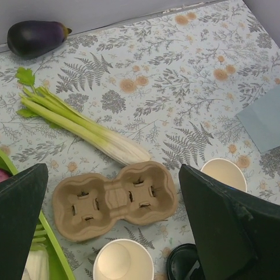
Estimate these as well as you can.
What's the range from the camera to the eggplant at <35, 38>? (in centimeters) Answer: 49.6 centimeters
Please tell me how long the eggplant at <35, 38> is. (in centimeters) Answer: 13.0 centimeters
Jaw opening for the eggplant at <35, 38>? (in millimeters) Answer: 75 millimeters
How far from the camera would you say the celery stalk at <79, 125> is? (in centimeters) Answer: 47.5 centimeters
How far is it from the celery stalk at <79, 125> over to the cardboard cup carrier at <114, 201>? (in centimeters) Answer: 17.7 centimeters
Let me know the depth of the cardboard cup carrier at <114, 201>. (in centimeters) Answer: 38.9 centimeters
